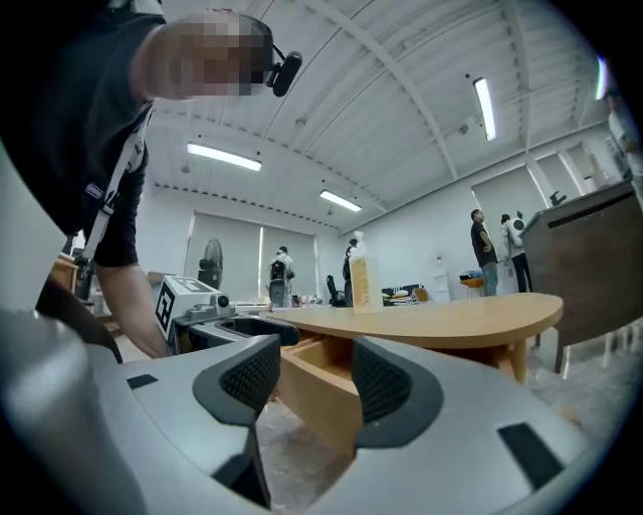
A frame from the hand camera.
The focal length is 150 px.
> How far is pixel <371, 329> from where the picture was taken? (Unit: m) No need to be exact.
0.26 m.
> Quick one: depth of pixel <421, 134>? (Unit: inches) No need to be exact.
69 in.
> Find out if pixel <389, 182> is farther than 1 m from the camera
Yep.
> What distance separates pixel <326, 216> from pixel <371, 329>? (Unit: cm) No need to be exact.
442 cm.
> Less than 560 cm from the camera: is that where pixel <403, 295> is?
Yep.
